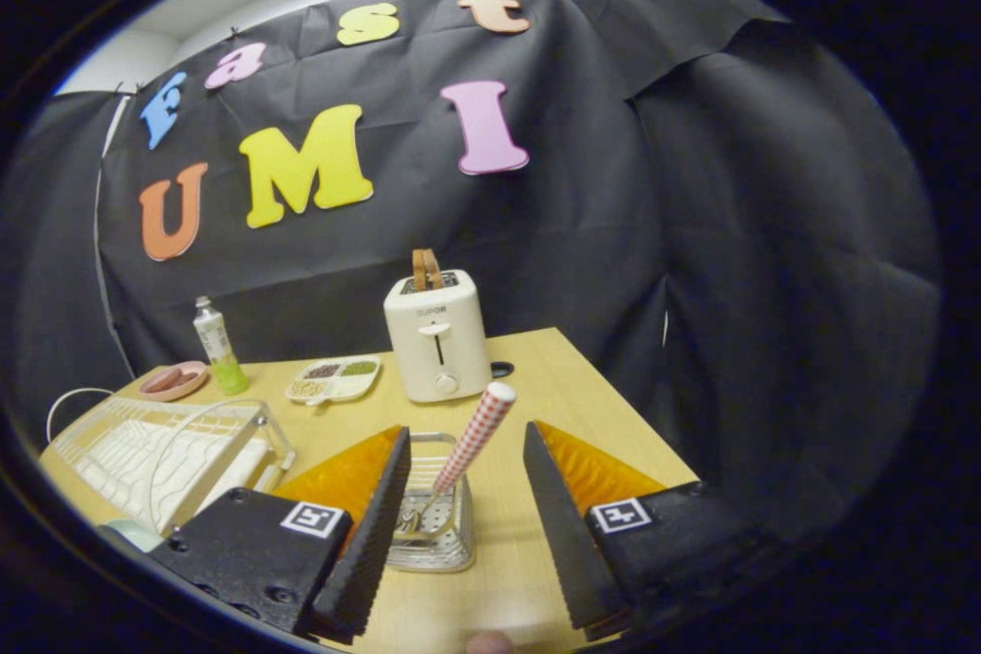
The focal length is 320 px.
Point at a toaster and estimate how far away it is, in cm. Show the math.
Position in the image: (433, 315)
Opposite edges: (392, 346), (483, 327)
Size in the image = √((483 − 392)² + (346 − 327)²) = 93 px
True size ≈ 11.9 cm
Distance = focal length × true size ÷ size in the image = 320 × 11.9 ÷ 93 = 40.9 cm
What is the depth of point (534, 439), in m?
0.13
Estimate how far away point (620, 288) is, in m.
0.77
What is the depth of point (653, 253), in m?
0.74
